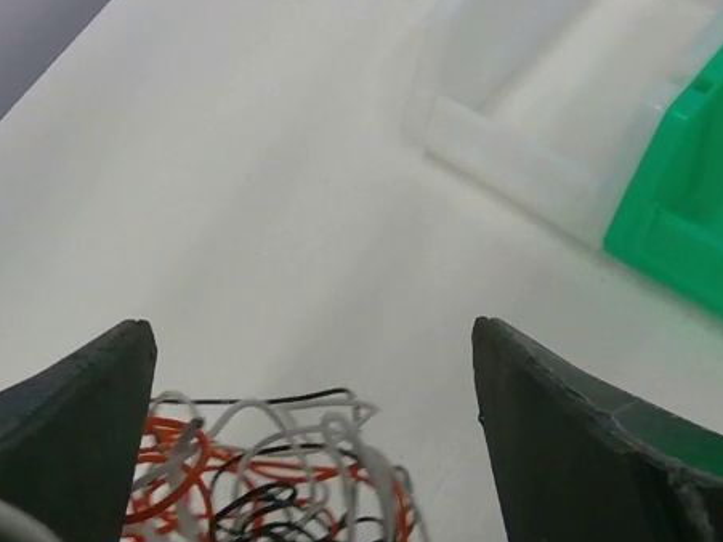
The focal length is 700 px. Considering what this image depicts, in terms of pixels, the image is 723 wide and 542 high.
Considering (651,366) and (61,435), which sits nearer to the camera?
(61,435)

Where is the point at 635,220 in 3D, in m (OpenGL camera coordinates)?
(0.114, 0.021, -0.296)

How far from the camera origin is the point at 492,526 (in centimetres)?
29.7

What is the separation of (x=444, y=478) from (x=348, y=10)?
31.0 cm

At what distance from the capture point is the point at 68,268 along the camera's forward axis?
1.388 ft

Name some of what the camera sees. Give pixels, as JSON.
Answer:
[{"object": "cables", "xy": [281, 523]}]

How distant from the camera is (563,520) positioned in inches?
3.86

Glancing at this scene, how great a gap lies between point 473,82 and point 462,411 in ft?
0.585

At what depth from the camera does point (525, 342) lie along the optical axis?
0.127 meters

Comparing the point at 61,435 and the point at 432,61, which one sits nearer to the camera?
the point at 61,435

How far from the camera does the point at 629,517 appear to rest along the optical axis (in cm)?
7.8

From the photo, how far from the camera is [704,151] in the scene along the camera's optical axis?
1.006 feet

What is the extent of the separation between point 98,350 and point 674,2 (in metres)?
0.389

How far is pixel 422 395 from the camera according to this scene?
33.0cm

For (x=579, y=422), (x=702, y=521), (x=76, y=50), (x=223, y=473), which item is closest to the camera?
(x=702, y=521)

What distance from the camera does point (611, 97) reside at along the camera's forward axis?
376mm

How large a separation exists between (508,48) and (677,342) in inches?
7.21

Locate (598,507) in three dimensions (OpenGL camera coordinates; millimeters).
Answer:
(28, -28, -86)
